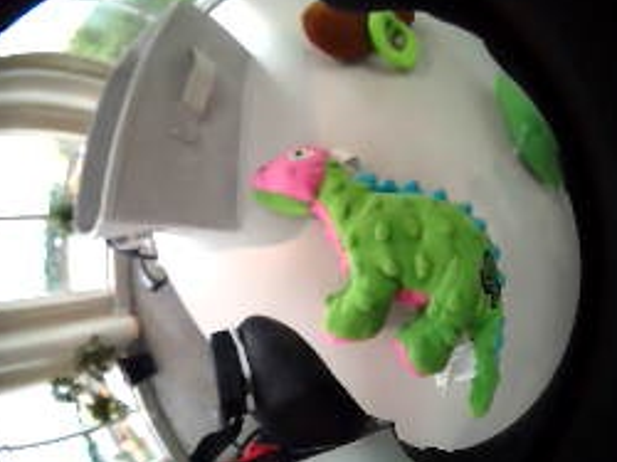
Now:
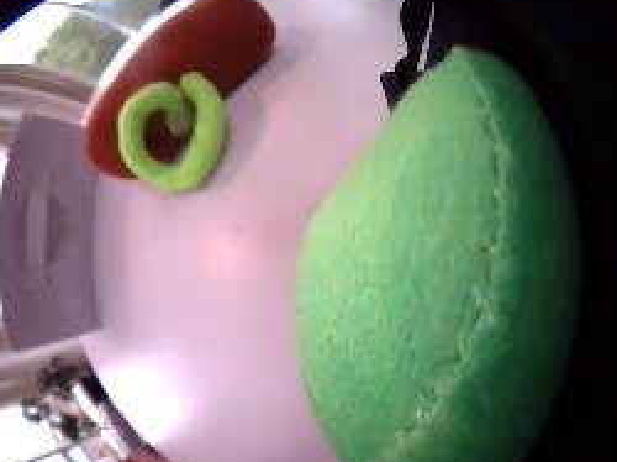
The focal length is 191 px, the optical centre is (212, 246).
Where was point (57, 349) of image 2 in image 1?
[99, 329]
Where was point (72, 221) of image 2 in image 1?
[226, 94]
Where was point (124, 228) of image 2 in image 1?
[317, 87]
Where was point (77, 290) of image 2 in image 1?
[227, 170]
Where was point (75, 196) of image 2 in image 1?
[227, 75]
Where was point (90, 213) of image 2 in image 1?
[239, 97]
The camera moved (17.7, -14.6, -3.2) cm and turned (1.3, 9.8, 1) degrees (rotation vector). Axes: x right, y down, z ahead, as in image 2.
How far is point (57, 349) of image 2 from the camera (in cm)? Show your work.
In image 1: (99, 329)
Lens distortion: too large to triangulate
Estimated depth ≈ 124.9 cm
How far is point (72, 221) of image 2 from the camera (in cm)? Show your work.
In image 1: (226, 94)
Lens distortion: too large to triangulate
Estimated depth ≈ 23.1 cm
